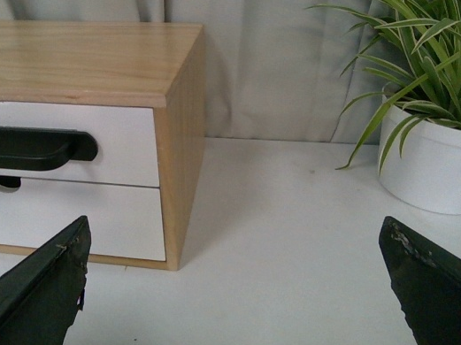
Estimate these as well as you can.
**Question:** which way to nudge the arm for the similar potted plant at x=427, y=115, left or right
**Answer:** right

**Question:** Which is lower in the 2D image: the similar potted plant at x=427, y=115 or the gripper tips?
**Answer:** the gripper tips

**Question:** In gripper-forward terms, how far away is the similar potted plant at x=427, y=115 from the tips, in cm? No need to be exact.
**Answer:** 30 centimetres

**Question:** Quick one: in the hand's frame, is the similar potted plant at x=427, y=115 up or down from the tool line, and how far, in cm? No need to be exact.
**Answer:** down 11 centimetres

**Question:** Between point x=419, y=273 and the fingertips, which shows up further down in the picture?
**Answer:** point x=419, y=273

